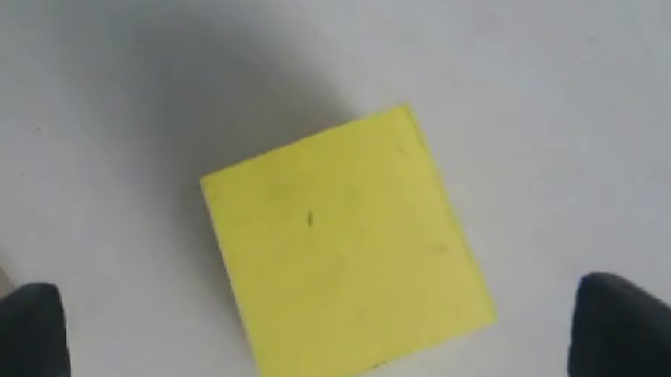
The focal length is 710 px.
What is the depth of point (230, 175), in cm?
19.0
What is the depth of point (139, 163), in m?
0.25
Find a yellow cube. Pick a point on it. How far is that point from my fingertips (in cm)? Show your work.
Where the fingertips would meet: at (320, 331), depth ~ 12.0 cm
Yellow cube: at (352, 269), depth ~ 18.1 cm
Ahead = object depth - fingertip depth = 18.1 - 12.0 = 6.1 cm
Right of the fingertips ~ 0.9 cm
Down from the fingertips ~ 0.1 cm
Total distance = sqrt(ahead**2 + right**2 + down**2) = sqrt(6.1**2 + 0.9**2 + 0.1**2) = 6.2 cm
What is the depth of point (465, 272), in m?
0.18
